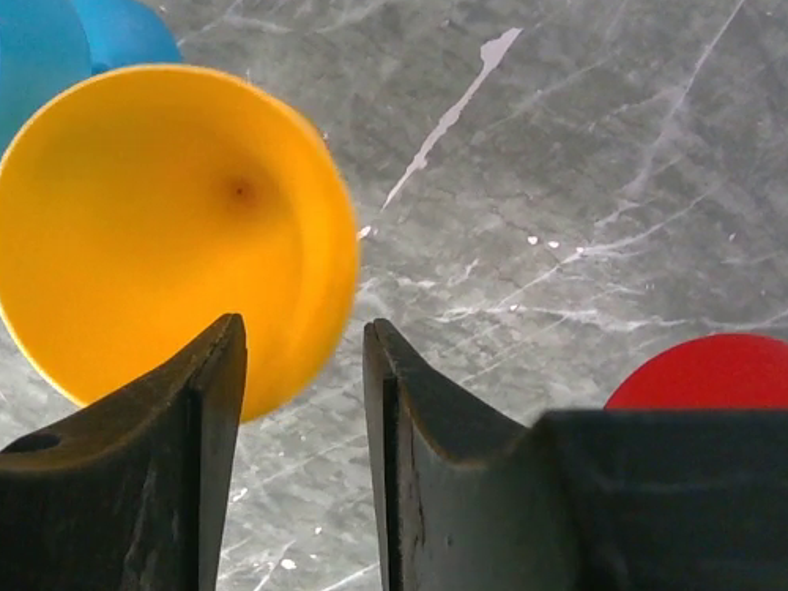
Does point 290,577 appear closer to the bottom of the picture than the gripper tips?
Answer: yes
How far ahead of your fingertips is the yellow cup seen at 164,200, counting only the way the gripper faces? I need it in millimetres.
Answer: 41
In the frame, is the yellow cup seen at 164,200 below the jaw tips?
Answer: no
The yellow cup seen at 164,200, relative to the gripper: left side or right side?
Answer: left
